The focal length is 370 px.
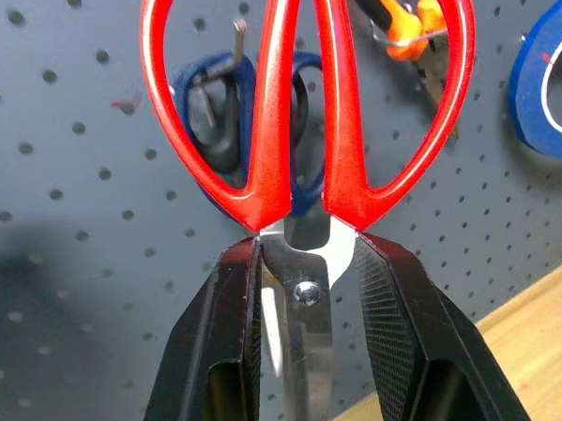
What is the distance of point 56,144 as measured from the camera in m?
0.164

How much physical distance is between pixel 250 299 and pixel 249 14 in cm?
15.9

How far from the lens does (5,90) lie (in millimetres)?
151

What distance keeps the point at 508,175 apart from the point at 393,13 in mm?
180

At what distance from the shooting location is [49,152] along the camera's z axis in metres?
0.164

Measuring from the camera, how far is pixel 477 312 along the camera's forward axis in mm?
332

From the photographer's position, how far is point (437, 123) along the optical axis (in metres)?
0.102

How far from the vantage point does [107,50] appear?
16.1 cm

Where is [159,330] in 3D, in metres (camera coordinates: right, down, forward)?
(-0.072, 0.071, 0.211)

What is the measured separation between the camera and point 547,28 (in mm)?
224

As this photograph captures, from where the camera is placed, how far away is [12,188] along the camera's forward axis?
162mm

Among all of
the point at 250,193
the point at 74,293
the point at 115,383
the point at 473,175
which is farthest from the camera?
the point at 473,175

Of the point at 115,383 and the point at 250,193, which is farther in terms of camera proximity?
the point at 115,383

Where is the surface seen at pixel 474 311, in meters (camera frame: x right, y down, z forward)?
(0.174, 0.092, 0.329)

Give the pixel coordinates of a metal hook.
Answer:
(238, 41)

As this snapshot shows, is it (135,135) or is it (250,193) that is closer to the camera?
(250,193)

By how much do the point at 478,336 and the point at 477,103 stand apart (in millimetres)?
236

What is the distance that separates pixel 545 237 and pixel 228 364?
377 millimetres
